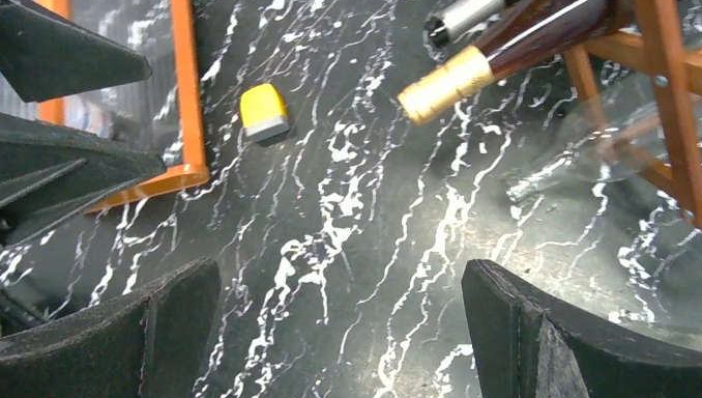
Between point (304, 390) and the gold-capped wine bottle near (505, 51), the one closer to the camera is the gold-capped wine bottle near (505, 51).
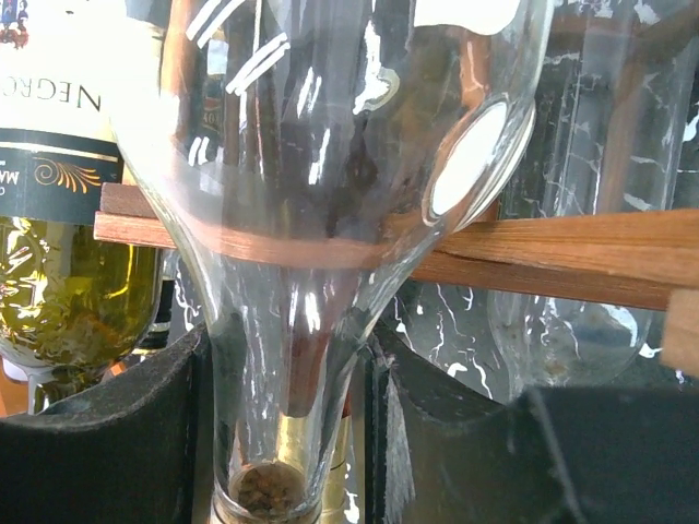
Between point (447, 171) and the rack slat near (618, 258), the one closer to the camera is the rack slat near (618, 258).
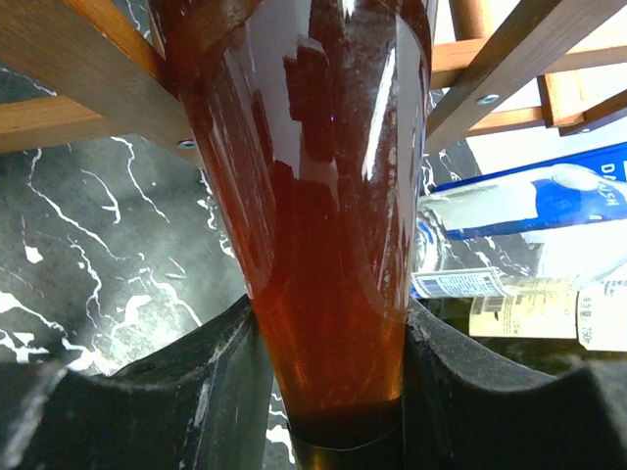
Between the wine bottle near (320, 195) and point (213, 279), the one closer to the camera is the wine bottle near (320, 195).
